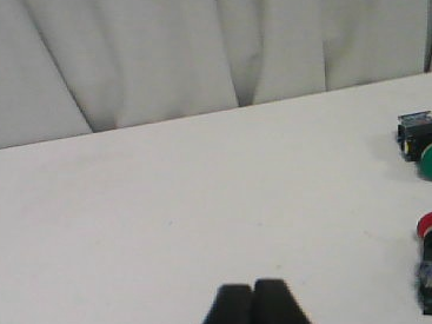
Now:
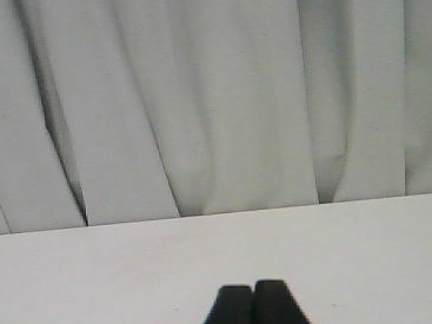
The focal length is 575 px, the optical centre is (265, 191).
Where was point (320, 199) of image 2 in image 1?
[240, 101]
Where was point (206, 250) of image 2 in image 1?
[124, 171]
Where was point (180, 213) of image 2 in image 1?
[92, 129]
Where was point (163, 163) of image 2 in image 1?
[63, 77]
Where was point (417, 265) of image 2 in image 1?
[340, 171]
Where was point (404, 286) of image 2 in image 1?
[328, 196]
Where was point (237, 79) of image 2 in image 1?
out of view
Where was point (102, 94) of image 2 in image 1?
out of view
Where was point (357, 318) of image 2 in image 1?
[284, 236]
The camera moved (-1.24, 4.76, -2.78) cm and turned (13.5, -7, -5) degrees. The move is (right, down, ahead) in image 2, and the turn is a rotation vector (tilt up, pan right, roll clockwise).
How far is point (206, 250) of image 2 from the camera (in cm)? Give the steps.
Match in image 1: (124, 171)
Lens distortion: small
Corrected for the turn = (124, 171) rotated by (-13.5, 7, 5) degrees = (191, 298)
Disparity in y = 298 - 250 = 48 px
Pixels from centre = 298 - 191 = 107 px
Depth = (focal length × move down - pixels from centre × move ahead) / disparity = (575 × 4.76 - 107 × (-2.78)) / 48 = (2737 - (-297.46)) / 48 = 3034.46 / 48 = 63.2 cm
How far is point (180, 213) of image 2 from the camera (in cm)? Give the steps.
Match in image 1: (92, 129)
Lens distortion: small
Corrected for the turn = (92, 129) rotated by (-13.5, 7, 5) degrees = (166, 253)
Disparity in y = 253 - 213 = 40 px
Pixels from centre = 253 - 191 = 62 px
Depth = (focal length × move down - pixels from centre × move ahead) / disparity = (575 × 4.76 - 62 × (-2.78)) / 40 = (2737 - (-172.36)) / 40 = 2909.36 / 40 = 72.7 cm
